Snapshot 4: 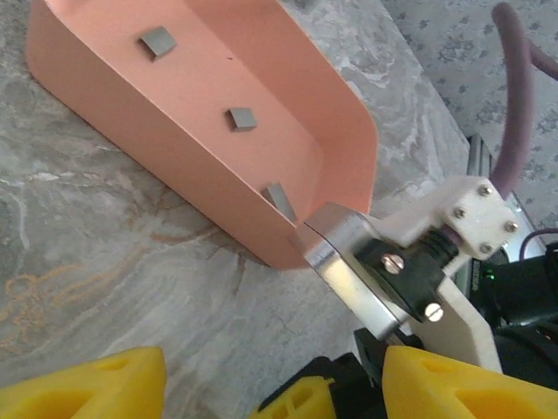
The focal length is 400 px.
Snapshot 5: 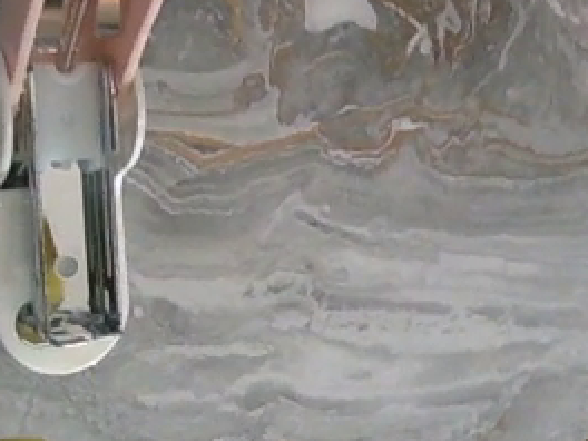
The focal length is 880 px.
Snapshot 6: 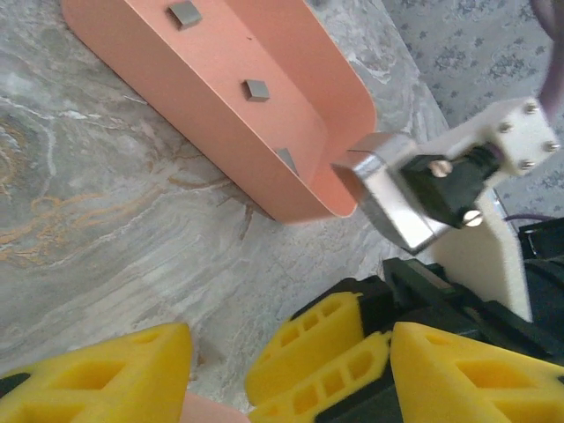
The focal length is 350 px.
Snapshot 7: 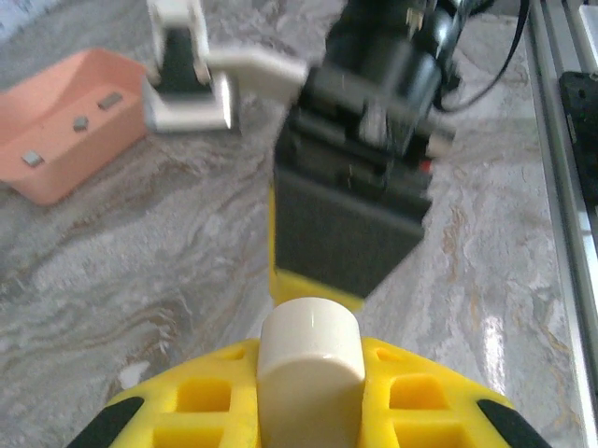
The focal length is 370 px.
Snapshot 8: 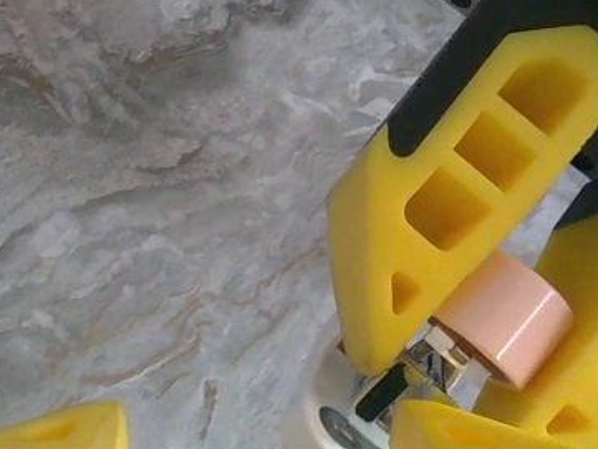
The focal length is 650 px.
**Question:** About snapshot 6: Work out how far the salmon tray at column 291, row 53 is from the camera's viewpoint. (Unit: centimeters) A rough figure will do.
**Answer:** Estimated at 26 cm.

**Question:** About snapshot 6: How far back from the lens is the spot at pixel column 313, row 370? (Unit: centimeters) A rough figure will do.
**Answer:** Maybe 15 cm.

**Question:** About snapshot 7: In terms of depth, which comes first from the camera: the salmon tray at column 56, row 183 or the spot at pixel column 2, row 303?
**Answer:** Should be the spot at pixel column 2, row 303.

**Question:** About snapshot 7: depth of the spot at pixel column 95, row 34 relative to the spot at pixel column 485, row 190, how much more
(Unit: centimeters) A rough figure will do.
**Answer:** Estimated 19 cm.

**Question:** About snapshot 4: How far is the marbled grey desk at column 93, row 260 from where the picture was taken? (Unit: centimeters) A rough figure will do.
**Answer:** The marbled grey desk at column 93, row 260 sits about 15 cm away.

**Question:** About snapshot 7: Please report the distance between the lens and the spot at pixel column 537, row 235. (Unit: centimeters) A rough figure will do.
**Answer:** 31 cm from the camera.

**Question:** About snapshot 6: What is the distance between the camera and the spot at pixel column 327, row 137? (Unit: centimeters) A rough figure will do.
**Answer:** Estimated at 28 cm.

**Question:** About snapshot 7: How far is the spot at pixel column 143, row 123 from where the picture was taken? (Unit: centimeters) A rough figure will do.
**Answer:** The camera is 38 cm from the spot at pixel column 143, row 123.

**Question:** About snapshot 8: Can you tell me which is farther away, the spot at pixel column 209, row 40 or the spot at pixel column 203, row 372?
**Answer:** Farther: the spot at pixel column 209, row 40

